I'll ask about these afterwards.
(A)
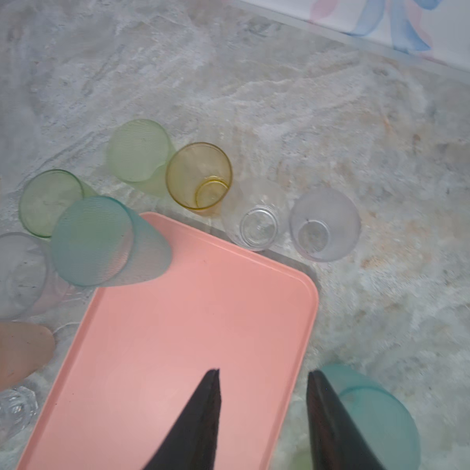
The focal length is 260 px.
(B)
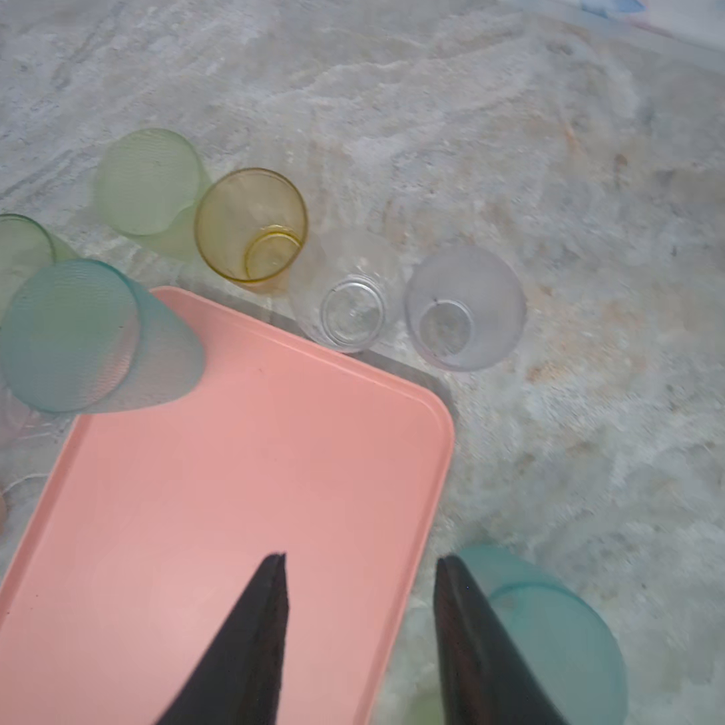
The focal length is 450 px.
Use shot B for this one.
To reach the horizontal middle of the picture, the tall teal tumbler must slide right.
